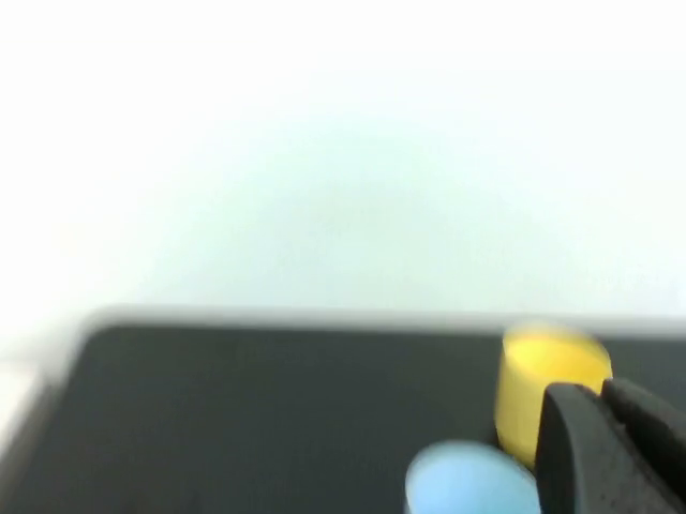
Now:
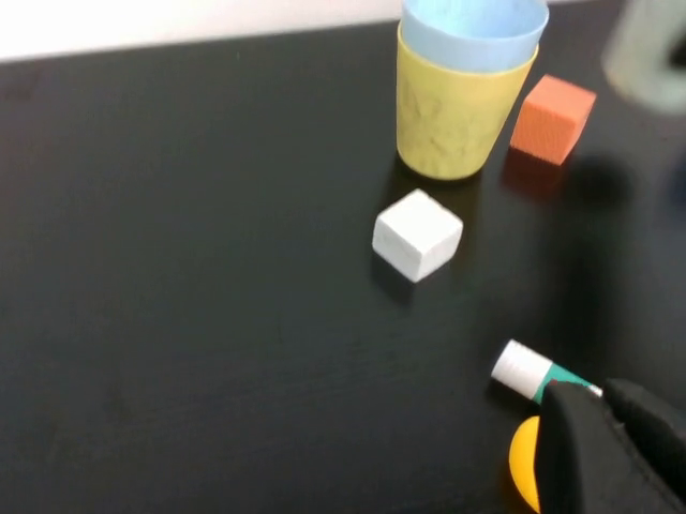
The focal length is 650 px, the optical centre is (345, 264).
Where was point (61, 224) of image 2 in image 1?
[237, 436]
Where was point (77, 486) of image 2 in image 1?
out of view
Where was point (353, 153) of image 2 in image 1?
[465, 414]
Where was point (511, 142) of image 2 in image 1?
hidden
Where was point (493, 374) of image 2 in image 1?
out of view
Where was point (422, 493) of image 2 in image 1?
out of view
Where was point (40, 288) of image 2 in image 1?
[216, 486]
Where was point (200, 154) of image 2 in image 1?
[344, 395]
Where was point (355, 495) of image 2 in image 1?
out of view
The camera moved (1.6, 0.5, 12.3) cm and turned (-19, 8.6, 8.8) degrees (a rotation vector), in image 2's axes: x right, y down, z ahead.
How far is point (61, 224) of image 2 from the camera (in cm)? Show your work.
Same point in image 1: (237, 436)
Lens distortion: small
Corrected for the turn = (237, 436) rotated by (19, -8.6, -8.8) degrees = (150, 241)
Shift in x = 150 - 61 = 89 px
Pixels from centre = 150 - 345 = -195 px
Depth = (focal length * move right - pixels from centre * move ahead) / shift = (650 * 1.6 - (-195) * 12.3) / 89 = (1040 - (-2398.5)) / 89 = 3438.5 / 89 = 38.6 cm
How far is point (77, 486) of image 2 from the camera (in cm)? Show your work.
Same point in image 1: out of view, so can't triangulate
Depth ≈ 28.1 cm
